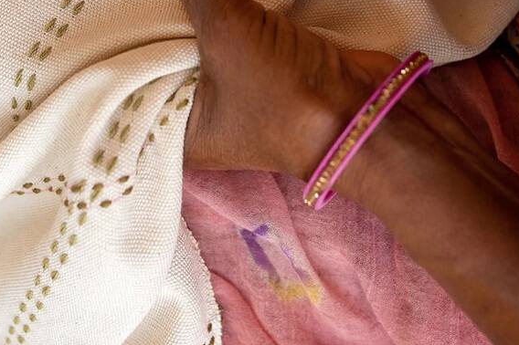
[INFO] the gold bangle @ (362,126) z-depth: 13.8 inches
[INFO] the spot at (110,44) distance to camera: 15.4 inches
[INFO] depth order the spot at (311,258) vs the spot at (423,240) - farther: the spot at (311,258)
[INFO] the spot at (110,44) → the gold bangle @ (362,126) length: 3.8 inches
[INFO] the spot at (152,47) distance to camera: 15.1 inches
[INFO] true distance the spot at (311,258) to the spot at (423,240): 3.0 inches
